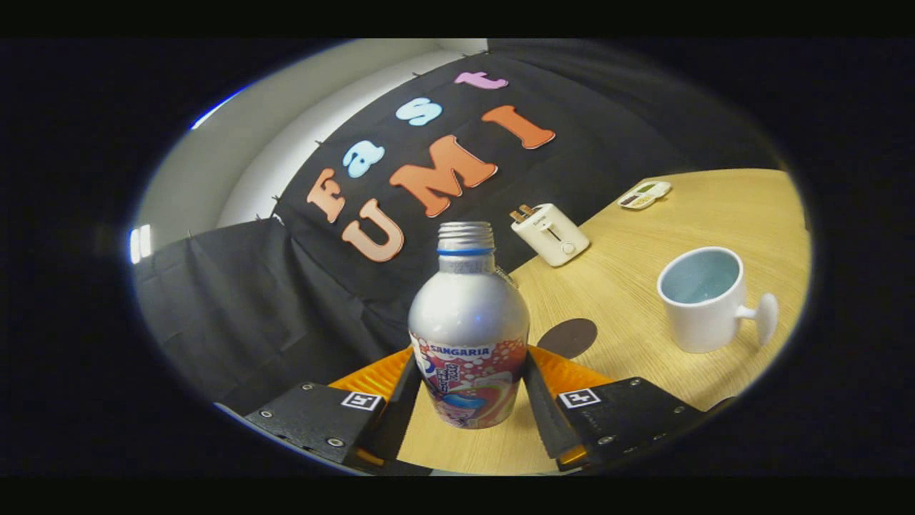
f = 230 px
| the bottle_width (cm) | 6 |
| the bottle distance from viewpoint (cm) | 10 |
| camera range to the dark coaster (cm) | 22 |
